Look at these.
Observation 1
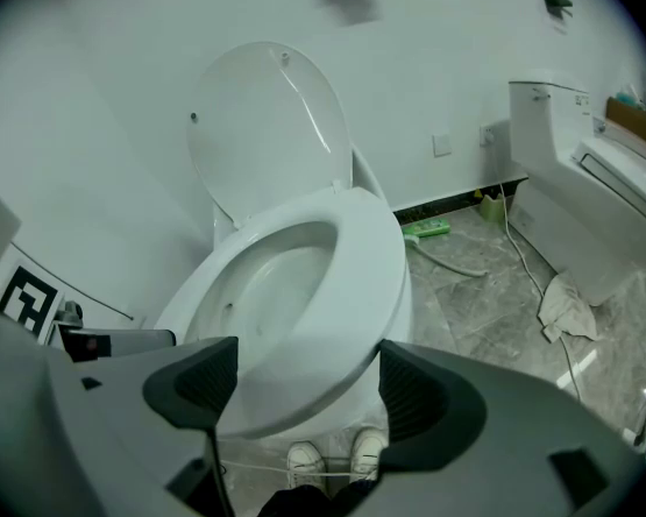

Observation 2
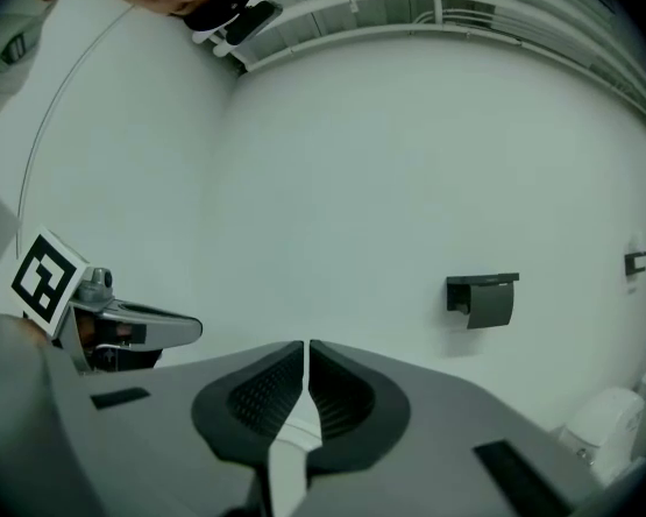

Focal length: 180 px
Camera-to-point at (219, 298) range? 67.8 centimeters
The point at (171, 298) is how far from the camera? 62.2 centimeters
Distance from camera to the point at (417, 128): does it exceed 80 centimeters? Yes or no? No
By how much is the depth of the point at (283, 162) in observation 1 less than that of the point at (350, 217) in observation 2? 20.0 centimeters
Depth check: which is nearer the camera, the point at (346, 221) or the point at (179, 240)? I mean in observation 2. The point at (346, 221)
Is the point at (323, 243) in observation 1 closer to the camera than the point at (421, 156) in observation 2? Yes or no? Yes
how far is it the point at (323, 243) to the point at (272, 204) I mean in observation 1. 15.7 centimeters
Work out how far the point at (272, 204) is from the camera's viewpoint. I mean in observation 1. 40.9 centimeters
